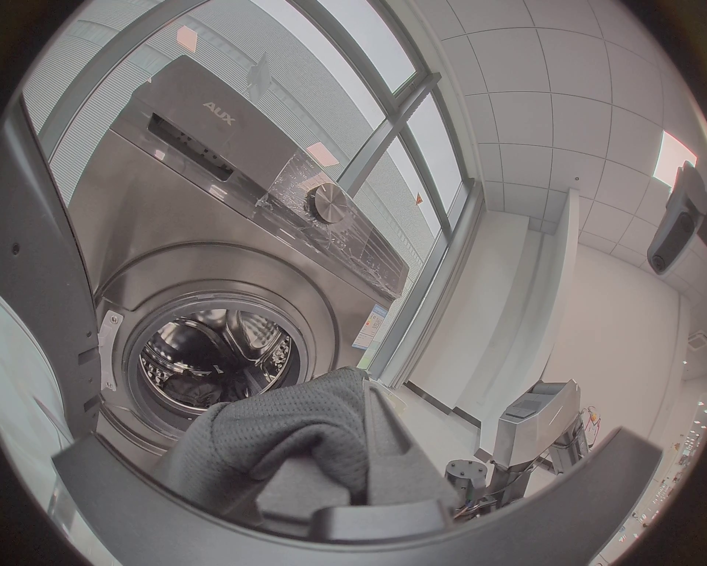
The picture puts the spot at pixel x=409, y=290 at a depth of 2.18 meters.
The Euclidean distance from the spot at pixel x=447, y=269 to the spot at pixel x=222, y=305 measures 2.29 meters.
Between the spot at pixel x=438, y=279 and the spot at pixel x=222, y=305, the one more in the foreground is the spot at pixel x=222, y=305.
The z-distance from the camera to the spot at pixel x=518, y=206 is 2.06 meters.
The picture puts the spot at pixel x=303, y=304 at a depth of 0.31 meters.
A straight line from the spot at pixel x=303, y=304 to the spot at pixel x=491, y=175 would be 2.81 meters long.
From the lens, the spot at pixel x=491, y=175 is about 1.91 meters away.
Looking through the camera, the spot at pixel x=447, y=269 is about 2.11 meters away.
